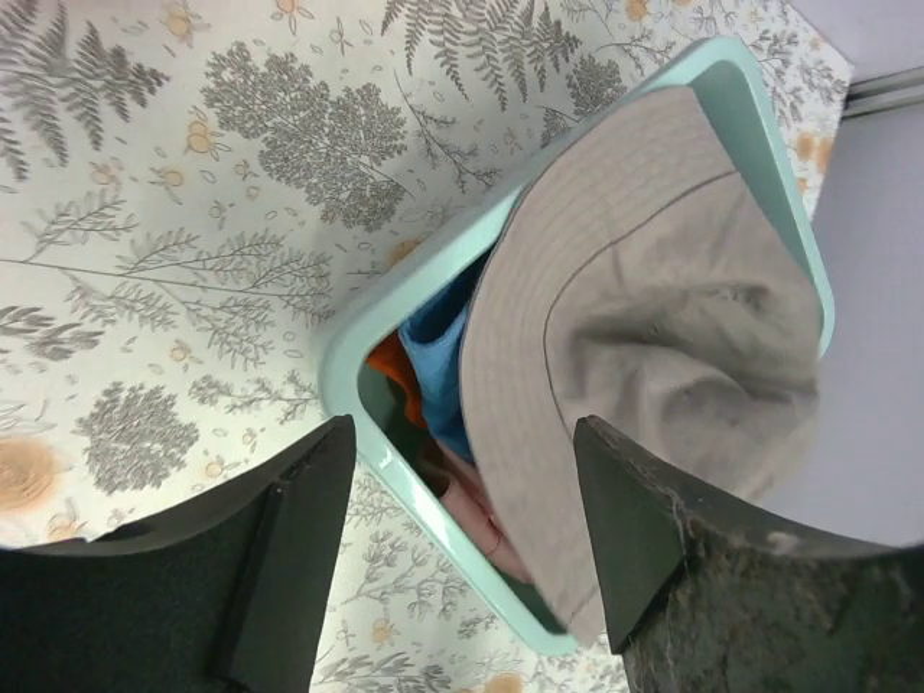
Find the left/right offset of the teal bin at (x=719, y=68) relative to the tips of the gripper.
13.5 cm right
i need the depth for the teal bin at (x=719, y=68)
approx. 29.8 cm
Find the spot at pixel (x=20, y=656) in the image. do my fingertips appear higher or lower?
higher
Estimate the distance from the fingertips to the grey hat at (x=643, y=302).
approx. 17.2 cm
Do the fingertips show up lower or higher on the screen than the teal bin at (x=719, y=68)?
lower
